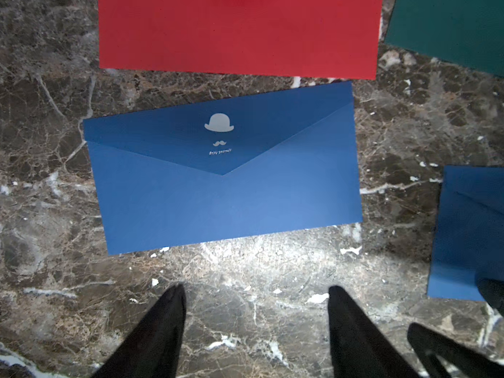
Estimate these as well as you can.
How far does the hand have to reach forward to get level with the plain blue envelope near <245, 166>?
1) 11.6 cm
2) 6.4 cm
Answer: 1) 11.6 cm
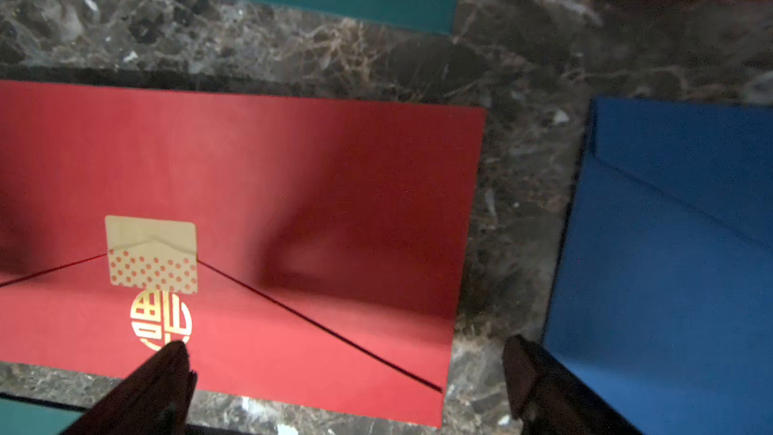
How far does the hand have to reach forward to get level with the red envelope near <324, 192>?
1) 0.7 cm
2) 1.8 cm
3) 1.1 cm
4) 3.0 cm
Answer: 4) 3.0 cm
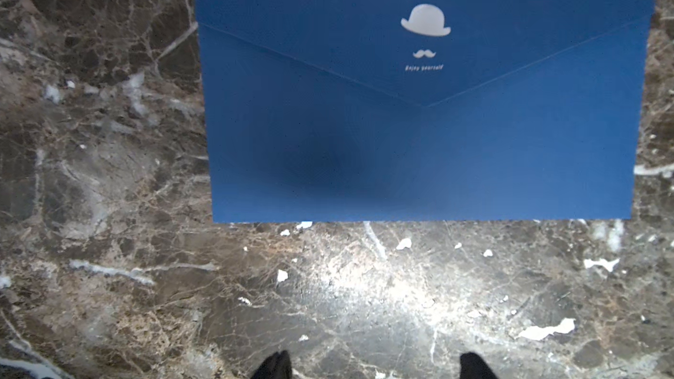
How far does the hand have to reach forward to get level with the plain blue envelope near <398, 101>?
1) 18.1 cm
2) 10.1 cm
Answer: 2) 10.1 cm
